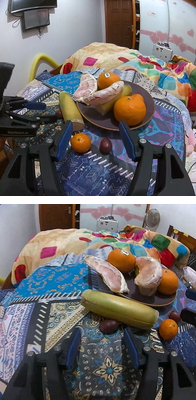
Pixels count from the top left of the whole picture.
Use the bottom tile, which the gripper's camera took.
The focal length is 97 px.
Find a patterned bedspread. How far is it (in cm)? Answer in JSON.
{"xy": [64, 304], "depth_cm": 16.2}
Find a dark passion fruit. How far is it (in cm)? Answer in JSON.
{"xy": [108, 325], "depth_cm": 13.2}
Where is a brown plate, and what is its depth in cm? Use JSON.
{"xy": [157, 300], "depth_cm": 16.6}
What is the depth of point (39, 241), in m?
0.41
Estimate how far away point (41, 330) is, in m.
0.13
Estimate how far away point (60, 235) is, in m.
0.50
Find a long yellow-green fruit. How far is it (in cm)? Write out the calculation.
Location: (118, 308)
Endpoints: (115, 320), (122, 297)
Span in the image = √((122 - 115)² + (320 - 297)²) = 24 px
Physical span ≈ 3.3 cm
Distance = focal length × physical span / span in the image = 97 × 3.3 / 24 = 13.3 cm
